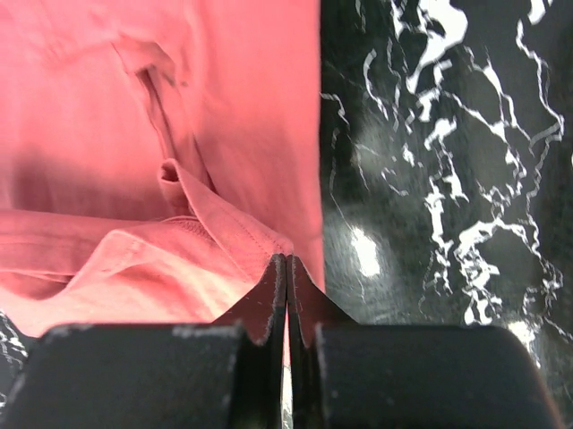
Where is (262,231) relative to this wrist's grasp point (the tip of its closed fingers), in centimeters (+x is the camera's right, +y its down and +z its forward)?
(-1.2, -1.3, 2.3)

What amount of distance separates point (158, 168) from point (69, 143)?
0.066 metres

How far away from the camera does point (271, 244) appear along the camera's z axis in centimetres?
16.8

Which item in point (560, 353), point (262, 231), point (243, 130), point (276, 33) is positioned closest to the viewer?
point (262, 231)

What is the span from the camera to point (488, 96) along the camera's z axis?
213 mm

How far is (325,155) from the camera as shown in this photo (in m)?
0.235

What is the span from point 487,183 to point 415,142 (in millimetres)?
56

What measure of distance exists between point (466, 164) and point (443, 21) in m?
0.088

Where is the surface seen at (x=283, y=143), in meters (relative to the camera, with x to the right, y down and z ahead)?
(-0.004, -0.047, 0.221)

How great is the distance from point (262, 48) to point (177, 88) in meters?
0.059

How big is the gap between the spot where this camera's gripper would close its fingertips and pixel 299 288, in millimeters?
44

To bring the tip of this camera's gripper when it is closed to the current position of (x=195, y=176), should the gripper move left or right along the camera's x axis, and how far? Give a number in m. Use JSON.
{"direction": "left", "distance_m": 0.062}

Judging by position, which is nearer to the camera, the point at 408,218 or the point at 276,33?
the point at 276,33

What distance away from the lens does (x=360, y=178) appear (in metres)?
0.237

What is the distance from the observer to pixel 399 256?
0.254 meters

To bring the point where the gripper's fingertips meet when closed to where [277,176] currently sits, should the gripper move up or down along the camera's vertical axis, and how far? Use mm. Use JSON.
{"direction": "up", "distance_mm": 46}

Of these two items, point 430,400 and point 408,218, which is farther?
point 408,218

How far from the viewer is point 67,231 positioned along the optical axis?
214mm

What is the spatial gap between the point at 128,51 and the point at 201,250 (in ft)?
0.435

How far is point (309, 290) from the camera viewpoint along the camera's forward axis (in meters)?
0.104

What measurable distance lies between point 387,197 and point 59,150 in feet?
0.762

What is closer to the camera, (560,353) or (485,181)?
(485,181)

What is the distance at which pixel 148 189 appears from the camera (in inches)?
9.72

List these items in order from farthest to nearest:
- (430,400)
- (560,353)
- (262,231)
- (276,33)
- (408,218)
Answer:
(560,353) > (408,218) > (276,33) > (262,231) > (430,400)

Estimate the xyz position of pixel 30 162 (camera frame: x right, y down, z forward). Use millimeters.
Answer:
(-187, -41, 250)

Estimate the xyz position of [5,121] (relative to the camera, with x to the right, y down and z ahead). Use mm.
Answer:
(-198, -67, 241)

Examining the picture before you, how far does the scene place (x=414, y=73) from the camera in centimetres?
21.2
